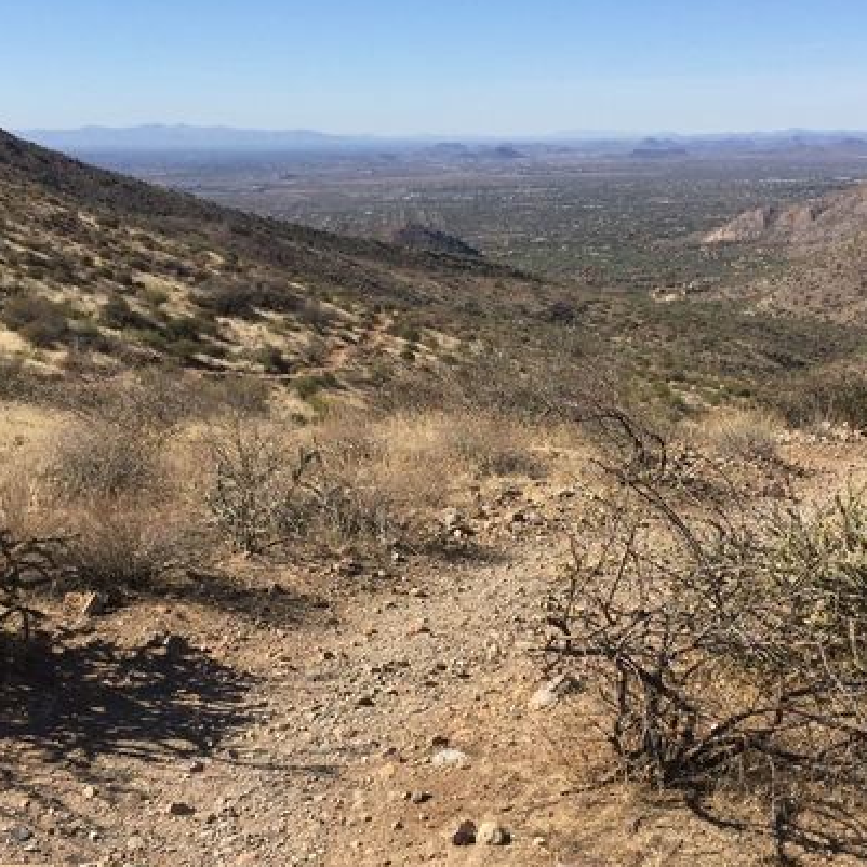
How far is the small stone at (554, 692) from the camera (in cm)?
521.7
